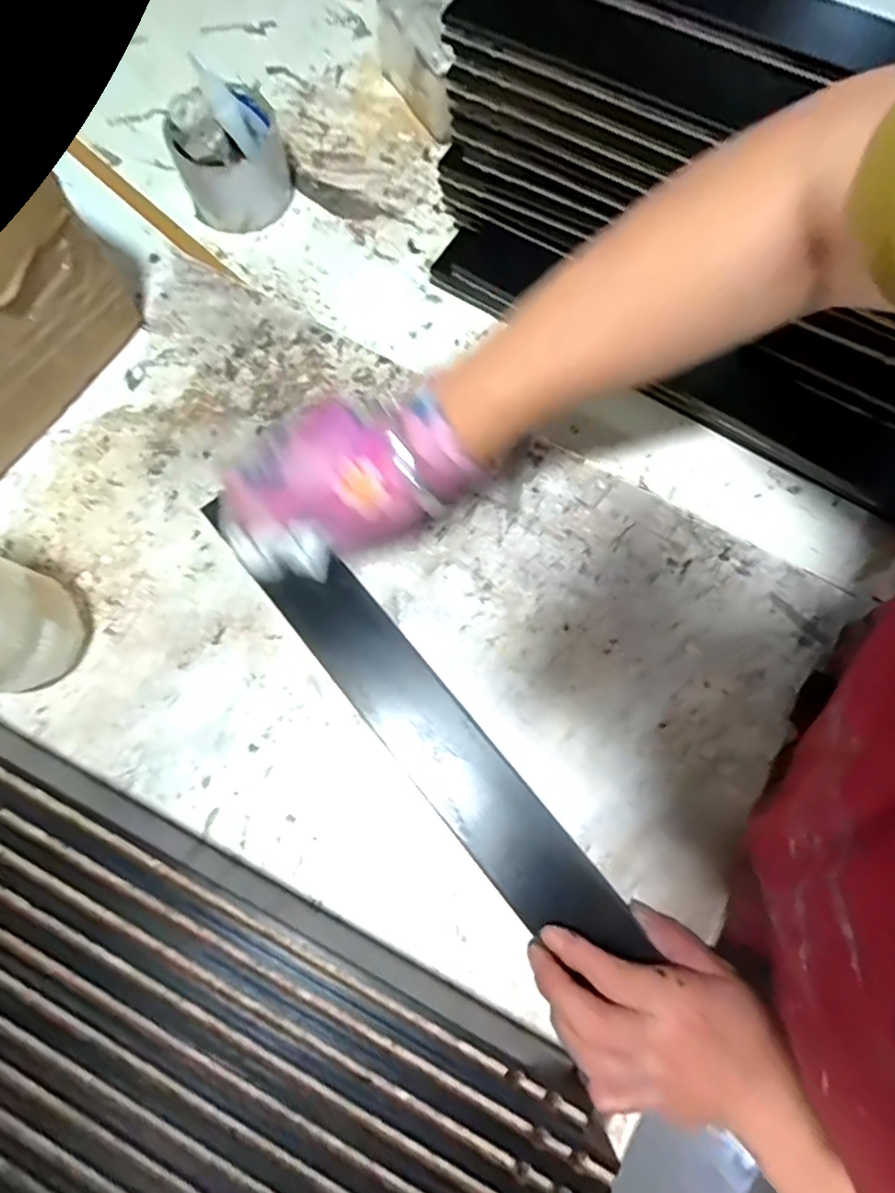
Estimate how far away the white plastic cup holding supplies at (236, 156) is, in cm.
46.8
